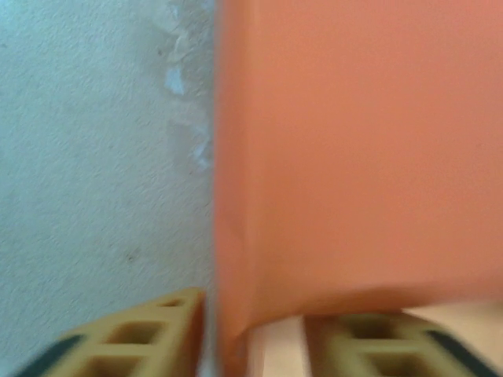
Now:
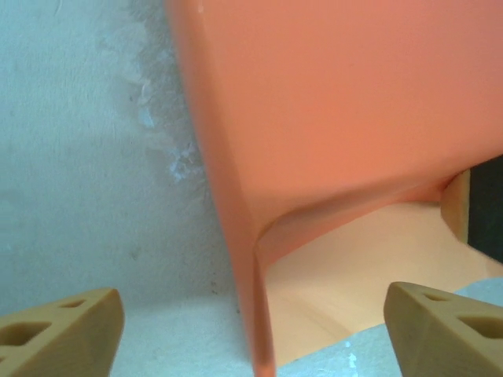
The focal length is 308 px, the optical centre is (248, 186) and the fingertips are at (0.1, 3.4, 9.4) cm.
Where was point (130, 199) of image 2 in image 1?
[136, 183]
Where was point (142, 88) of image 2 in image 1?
[176, 41]
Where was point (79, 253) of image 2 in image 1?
[61, 243]
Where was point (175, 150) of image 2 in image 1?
[205, 129]
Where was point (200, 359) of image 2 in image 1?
out of view
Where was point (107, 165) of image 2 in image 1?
[115, 134]
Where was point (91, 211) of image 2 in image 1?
[85, 191]
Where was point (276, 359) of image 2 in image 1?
out of view
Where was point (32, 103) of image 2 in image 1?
[33, 35]
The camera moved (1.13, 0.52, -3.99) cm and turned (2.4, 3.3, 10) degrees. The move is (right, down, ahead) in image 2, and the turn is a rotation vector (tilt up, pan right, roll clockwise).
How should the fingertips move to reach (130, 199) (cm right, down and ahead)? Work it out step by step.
In image 1: (136, 183)
Lens distortion: small
With the camera's turn undone = (136, 183) rotated by (-2.4, -3.3, -10) degrees = (118, 217)
Disparity in y = 217 - 199 = 18 px
Pixels from centre = 217 - 186 = 31 px
Depth = (focal length × move down - pixels from centre × move ahead) / disparity = (308 × 0.52 - 31 × (-3.99)) / 18 = (160.16 - (-123.69)) / 18 = 283.85 / 18 = 15.8 cm
Right of the camera = (x - centre x) × depth / focal length = (130 - 248) × 15.8 / 308 = -6.1 cm
Down from the camera = (y - centre y) × depth / focal length = (199 - 186) × 15.8 / 308 = 0.7 cm
From the fingertips = (right, down, depth) - fingertips = (-6.1, 0.7, 15.8) - (0.1, 3.4, 9.4) = (-6.2, -2.7, 6.4) cm
Between the fingers? no
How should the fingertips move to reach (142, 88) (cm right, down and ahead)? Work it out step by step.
In image 1: (176, 41)
Lens distortion: small
With the camera's turn undone = (176, 41) rotated by (-2.4, -3.3, -10) degrees = (135, 70)
Disparity in y = 70 - 88 = -18 px
Pixels from centre = 70 - 186 = -116 px
Depth = (focal length × move down - pixels from centre × move ahead) / disparity = (308 × 0.52 - (-116) × (-3.99)) / (-18) = (160.16 - 462.84) / (-18) = -302.68 / (-18) = 16.8 cm
Right of the camera = (x - centre x) × depth / focal length = (142 - 248) × 16.8 / 308 = -5.8 cm
Down from the camera = (y - centre y) × depth / focal length = (88 - 186) × 16.8 / 308 = -5.3 cm
From the fingertips = (right, down, depth) - fingertips = (-5.8, -5.3, 16.8) - (0.1, 3.4, 9.4) = (-5.9, -8.7, 7.4) cm
Between the fingers? no
